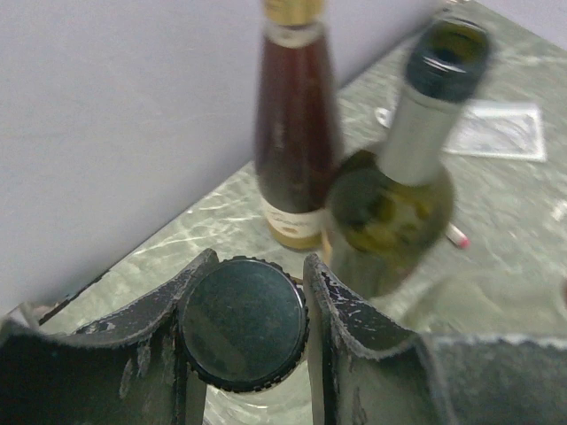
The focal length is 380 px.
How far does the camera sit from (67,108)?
0.878 feet

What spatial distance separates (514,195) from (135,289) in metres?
0.423

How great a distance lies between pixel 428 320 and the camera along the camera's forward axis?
367mm

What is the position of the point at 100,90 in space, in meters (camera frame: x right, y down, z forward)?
(-0.133, -0.089, 0.276)

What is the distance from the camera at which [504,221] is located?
0.407 meters

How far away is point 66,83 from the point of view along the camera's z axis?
0.839ft

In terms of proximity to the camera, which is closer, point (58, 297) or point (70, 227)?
point (70, 227)

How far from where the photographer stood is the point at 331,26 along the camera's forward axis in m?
0.409

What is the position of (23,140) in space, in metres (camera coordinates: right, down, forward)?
(-0.181, -0.050, 0.262)

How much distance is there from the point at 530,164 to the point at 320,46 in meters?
0.356

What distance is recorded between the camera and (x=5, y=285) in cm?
34.3

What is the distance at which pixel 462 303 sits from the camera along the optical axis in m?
0.372

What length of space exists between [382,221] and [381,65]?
37.9 centimetres

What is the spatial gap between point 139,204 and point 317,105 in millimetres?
244

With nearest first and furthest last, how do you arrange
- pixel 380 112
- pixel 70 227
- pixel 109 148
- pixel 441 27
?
pixel 441 27
pixel 109 148
pixel 70 227
pixel 380 112

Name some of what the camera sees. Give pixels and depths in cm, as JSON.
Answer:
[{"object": "brown gold-topped bottle", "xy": [294, 133], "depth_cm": 23.6}, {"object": "green bottle", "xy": [392, 204], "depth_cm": 20.3}]

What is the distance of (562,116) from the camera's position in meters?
0.463

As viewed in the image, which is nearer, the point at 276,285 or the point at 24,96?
the point at 276,285
